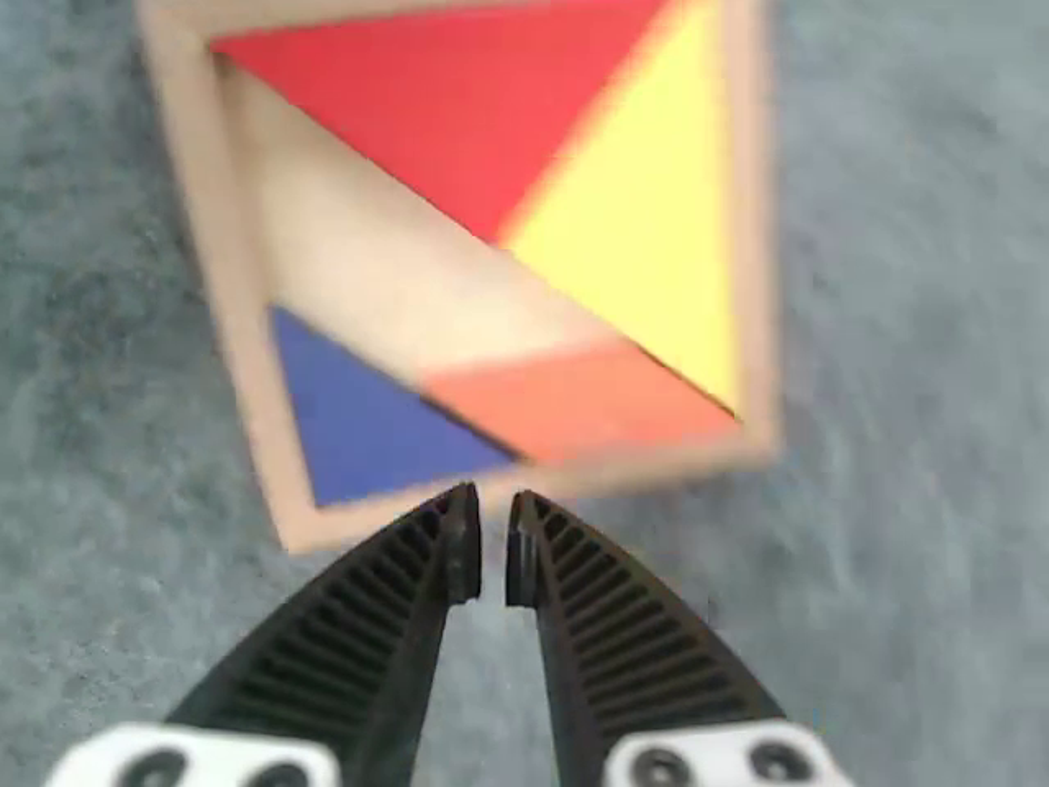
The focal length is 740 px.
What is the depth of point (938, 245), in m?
0.185
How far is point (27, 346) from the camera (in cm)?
16.2
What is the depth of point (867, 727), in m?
0.221
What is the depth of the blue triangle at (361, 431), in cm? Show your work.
Actual size ~ 3.4 cm
Endpoints: (316, 502), (394, 381)
Size in pixels = sqrt((394 - 316)**2 + (502 - 381)**2) = 144 px
Depth = focal length * actual size / size in pixels = 740 * 3.4 / 144 = 17.5 cm
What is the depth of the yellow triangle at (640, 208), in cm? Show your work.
Actual size ~ 4.7 cm
Endpoints: (519, 213), (727, 205)
Size in pixels = sqrt((727 - 519)**2 + (213 - 205)**2) = 208 px
Depth = focal length * actual size / size in pixels = 740 * 4.7 / 208 = 16.7 cm
